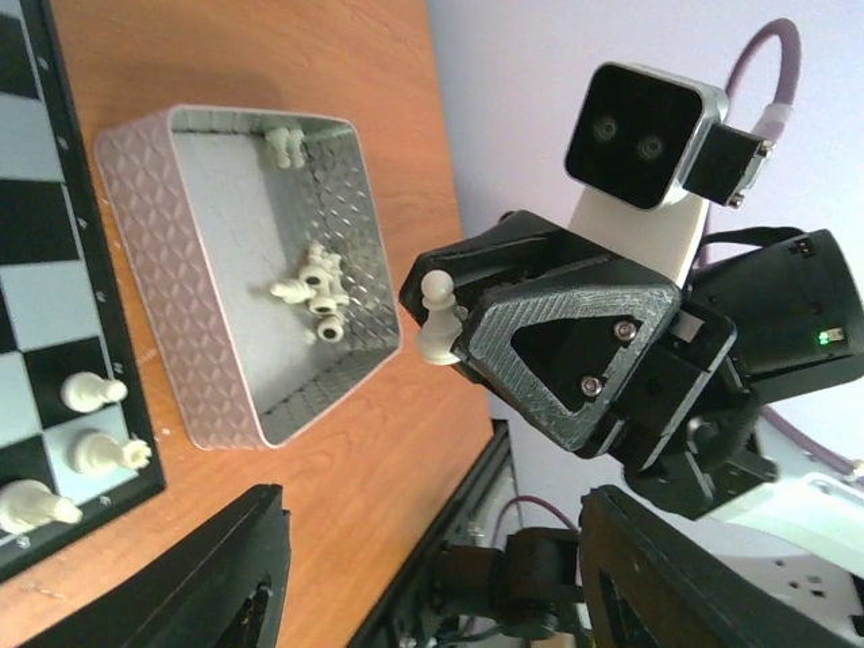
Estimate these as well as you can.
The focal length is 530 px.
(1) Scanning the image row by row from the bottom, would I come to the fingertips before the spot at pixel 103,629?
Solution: no
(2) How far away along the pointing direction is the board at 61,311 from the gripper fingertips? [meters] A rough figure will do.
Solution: 0.12 meters
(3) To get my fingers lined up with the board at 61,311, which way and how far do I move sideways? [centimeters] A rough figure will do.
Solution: left by 15 centimeters
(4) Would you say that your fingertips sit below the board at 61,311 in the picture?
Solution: yes
